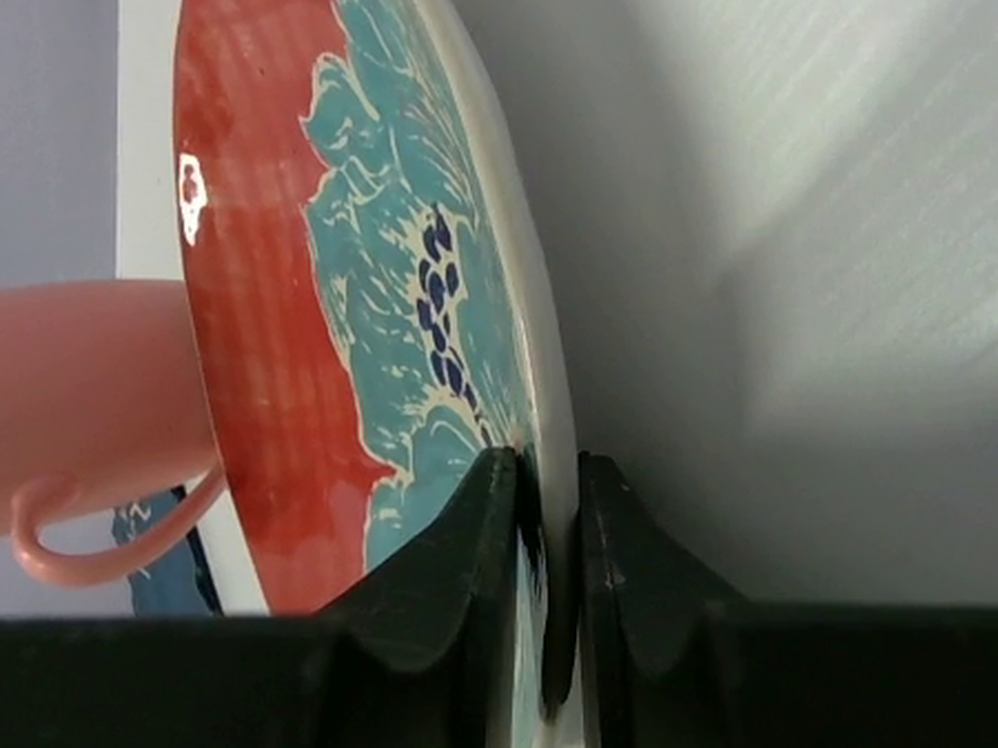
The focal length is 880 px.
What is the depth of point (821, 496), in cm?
11.1
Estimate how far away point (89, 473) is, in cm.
27.7
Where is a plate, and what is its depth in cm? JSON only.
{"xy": [369, 282], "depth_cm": 19.3}
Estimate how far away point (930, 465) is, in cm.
9.7
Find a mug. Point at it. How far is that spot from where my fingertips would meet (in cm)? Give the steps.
Where the fingertips would meet: at (551, 469), depth: about 14.9 cm
Mug: at (67, 385), depth: about 27.2 cm
Ahead = object depth - fingertip depth = 27.2 - 14.9 = 12.3 cm
Right of the fingertips: about -15.2 cm
Down from the fingertips: about -0.9 cm
Straight-line distance = sqrt(ahead^2 + right^2 + down^2) = sqrt(12.3^2 + (-15.2)^2 + (-0.9)^2) = 19.6 cm
